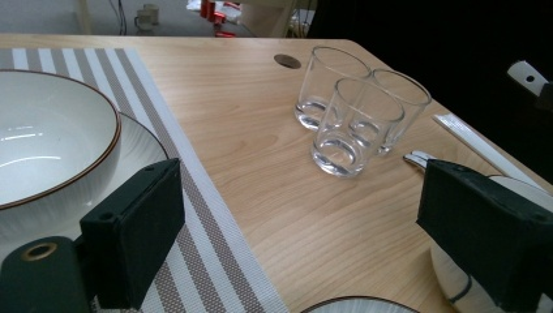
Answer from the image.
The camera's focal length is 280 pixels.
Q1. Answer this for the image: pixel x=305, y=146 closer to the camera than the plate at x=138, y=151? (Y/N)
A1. N

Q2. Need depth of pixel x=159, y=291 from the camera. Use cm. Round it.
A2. 18 cm

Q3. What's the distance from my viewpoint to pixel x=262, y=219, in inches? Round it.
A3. 10 in

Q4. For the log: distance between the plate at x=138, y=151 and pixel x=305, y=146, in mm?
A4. 178 mm

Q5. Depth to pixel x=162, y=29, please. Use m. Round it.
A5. 1.88 m

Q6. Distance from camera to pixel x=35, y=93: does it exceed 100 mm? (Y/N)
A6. Y

